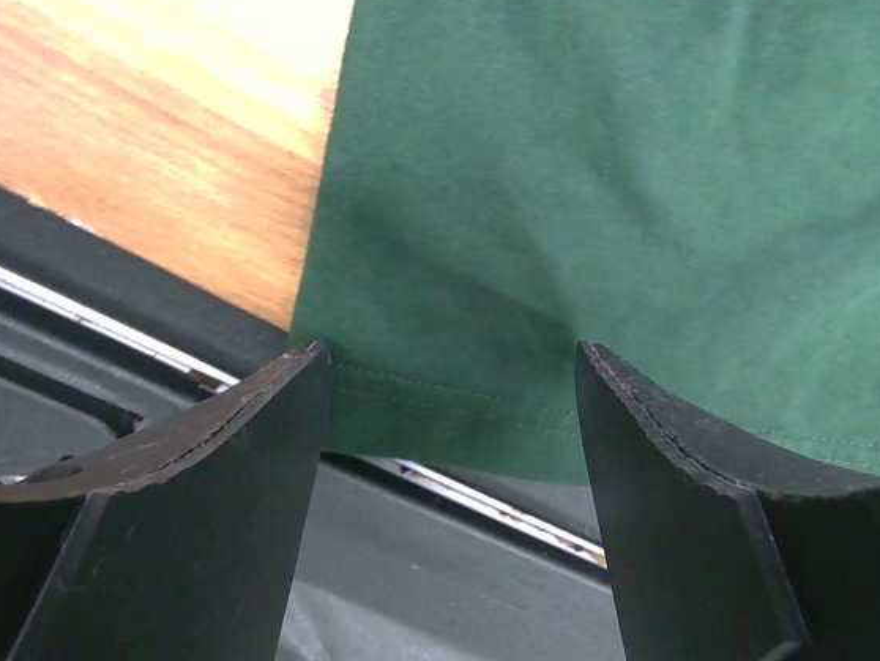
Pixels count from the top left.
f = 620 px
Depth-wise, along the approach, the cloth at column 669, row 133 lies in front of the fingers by 38 mm.
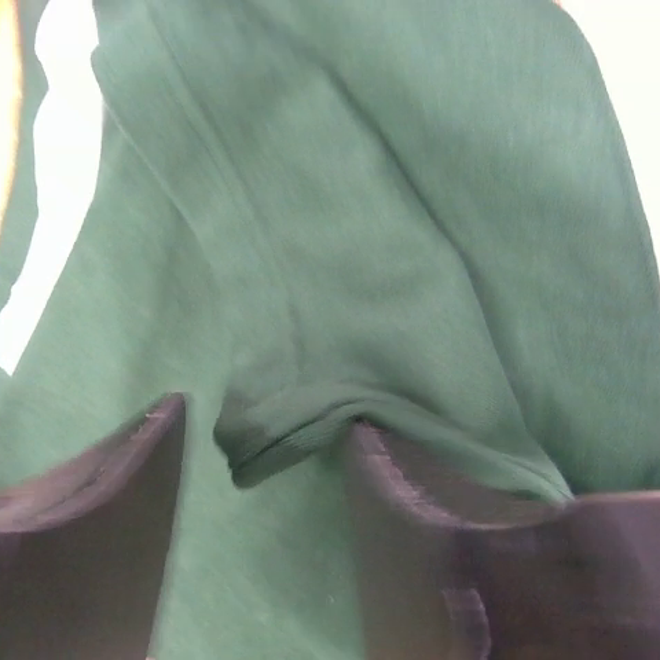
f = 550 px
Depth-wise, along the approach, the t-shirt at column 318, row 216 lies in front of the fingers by 48 mm.
